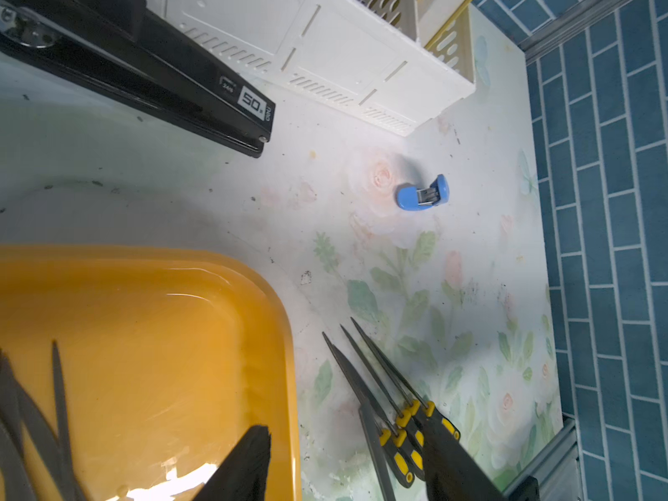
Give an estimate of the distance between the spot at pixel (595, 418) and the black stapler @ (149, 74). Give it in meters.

0.829 m

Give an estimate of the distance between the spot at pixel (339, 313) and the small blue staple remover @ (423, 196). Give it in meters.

0.164 m

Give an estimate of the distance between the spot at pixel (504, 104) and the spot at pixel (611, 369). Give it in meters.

0.514 m

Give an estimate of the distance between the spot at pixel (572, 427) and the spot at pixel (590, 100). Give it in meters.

0.616 m

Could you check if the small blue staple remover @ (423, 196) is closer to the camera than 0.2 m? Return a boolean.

False

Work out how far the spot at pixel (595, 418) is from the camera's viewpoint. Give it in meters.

0.522 m

